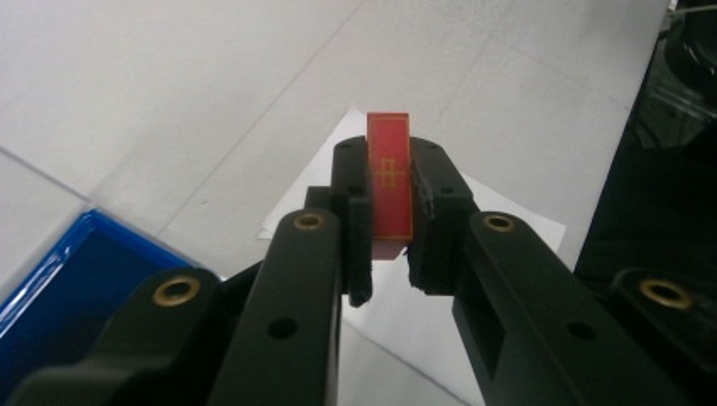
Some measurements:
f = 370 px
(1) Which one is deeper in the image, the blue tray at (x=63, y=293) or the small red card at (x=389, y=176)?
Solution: The blue tray
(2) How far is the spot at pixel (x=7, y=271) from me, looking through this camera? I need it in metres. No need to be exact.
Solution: Approx. 0.18 metres
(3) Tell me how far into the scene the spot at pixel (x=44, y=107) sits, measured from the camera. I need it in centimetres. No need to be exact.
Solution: Approx. 21 centimetres
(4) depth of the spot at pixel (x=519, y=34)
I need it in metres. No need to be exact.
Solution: Approx. 0.27 metres
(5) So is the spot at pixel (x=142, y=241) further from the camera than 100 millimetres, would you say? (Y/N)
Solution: Y
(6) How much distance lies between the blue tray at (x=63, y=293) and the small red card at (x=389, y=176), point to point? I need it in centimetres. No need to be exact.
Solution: Approx. 16 centimetres
